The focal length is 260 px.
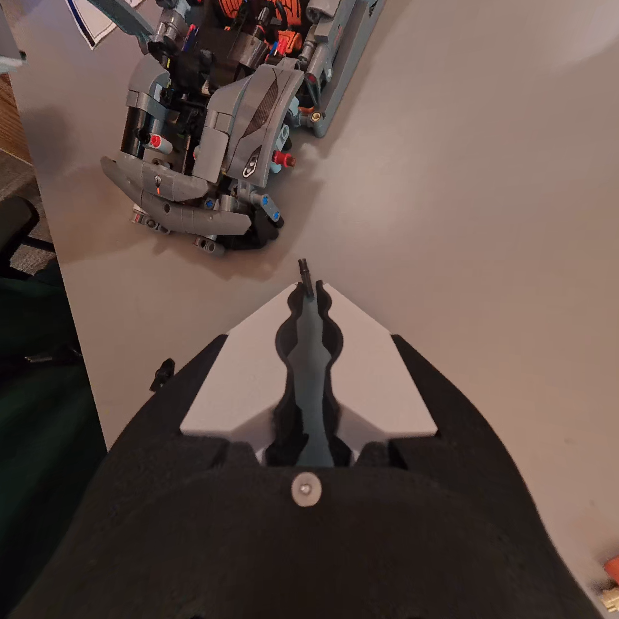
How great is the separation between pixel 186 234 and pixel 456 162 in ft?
0.579

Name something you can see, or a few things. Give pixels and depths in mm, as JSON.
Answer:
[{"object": "half-built car", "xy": [207, 140], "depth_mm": 130}]

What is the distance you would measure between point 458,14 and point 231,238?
0.621ft

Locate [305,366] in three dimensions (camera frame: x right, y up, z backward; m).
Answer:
(-0.003, -0.033, -0.153)

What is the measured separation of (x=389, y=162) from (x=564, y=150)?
0.283 feet

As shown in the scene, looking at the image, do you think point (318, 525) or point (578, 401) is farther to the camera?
point (578, 401)

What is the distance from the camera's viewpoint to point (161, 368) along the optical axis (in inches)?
6.66

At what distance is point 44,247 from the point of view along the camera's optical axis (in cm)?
80.3

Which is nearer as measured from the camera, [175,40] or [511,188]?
[511,188]

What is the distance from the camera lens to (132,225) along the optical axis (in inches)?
7.70

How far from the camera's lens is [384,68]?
6.37 inches

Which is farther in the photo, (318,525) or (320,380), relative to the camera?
(320,380)

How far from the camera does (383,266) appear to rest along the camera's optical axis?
14.9 cm

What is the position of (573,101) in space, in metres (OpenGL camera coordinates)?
(0.137, 0.108, -0.135)

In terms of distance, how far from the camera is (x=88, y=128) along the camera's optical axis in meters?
0.217

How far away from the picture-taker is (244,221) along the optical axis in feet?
0.448

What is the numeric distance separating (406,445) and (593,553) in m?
0.136

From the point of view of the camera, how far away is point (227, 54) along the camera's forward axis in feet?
0.453
